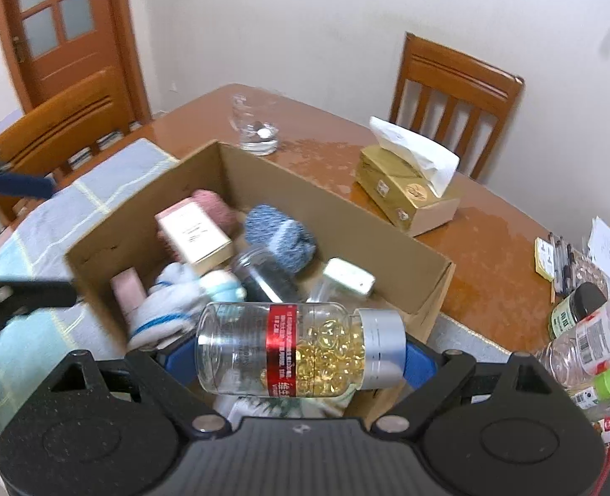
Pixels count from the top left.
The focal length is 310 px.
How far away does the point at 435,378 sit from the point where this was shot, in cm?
~7.3 centimetres
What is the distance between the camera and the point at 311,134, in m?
~0.543 metres
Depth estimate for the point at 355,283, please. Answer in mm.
~281 millimetres
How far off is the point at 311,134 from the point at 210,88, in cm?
~124.8 centimetres
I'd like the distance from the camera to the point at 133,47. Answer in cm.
~143.5 centimetres
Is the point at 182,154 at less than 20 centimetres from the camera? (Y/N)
N
